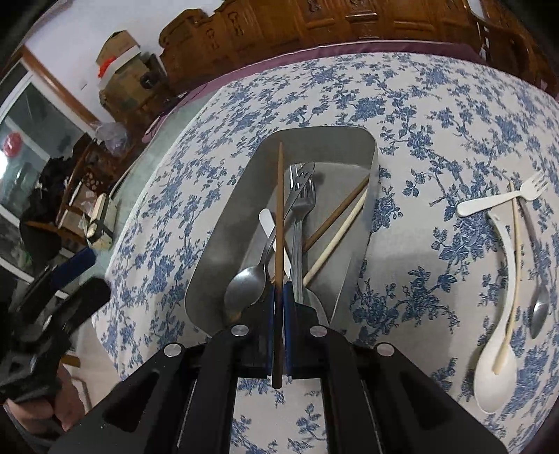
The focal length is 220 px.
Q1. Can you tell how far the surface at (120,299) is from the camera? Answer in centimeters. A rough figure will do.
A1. approximately 31 centimetres

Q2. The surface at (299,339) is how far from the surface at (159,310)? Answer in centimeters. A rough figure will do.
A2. approximately 25 centimetres

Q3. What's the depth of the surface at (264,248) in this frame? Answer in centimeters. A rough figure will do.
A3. approximately 21 centimetres

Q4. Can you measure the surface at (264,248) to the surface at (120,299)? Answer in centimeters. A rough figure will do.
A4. approximately 31 centimetres

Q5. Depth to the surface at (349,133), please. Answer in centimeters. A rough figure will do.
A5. approximately 18 centimetres

